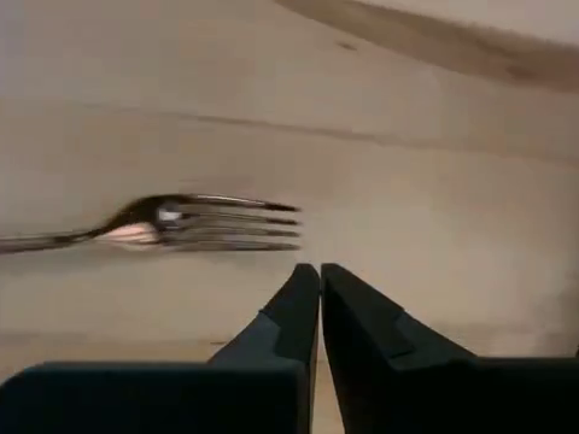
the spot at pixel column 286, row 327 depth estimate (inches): 2.7
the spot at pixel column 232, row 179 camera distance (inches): 5.8
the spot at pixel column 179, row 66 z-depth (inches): 5.2
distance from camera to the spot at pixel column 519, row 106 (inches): 6.5
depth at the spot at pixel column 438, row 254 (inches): 6.9
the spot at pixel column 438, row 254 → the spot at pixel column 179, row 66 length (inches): 5.2
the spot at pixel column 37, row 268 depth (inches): 5.6
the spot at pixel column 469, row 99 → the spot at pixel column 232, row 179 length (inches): 4.0
